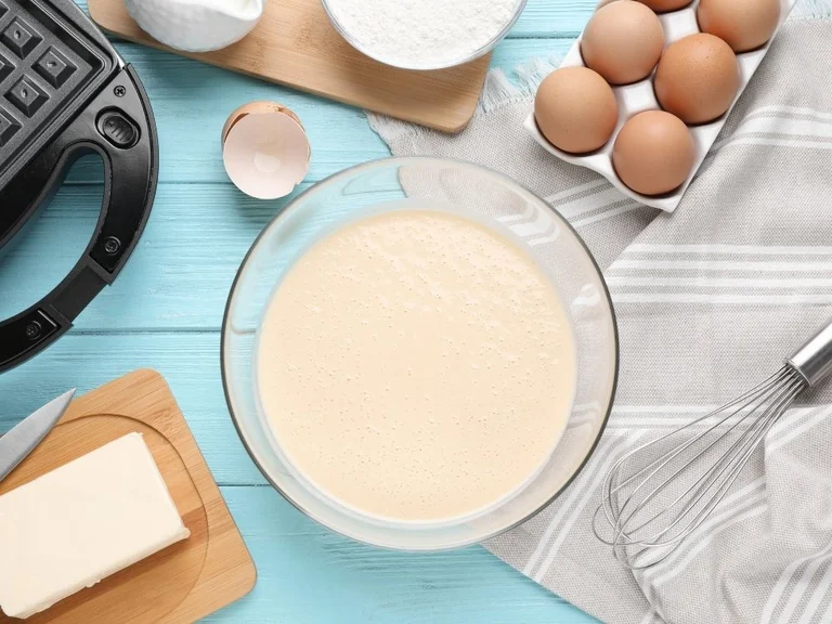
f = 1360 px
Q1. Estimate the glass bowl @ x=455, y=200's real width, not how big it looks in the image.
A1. That'd be about 20.9 cm.

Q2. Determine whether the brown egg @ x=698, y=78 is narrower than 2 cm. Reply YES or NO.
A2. NO.

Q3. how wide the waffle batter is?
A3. I'd estimate 16.8 cm.

